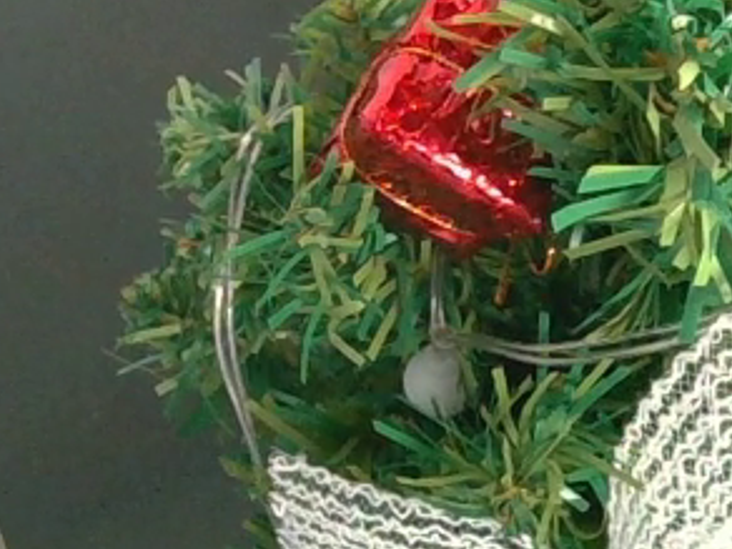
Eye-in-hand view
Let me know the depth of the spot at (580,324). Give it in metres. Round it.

0.16 metres

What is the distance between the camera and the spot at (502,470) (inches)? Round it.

6 inches

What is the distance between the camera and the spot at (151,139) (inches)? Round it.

18 inches

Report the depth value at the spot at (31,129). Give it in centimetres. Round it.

44 centimetres

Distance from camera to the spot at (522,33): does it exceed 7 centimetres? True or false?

true

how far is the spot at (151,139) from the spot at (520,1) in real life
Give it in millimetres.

346 millimetres

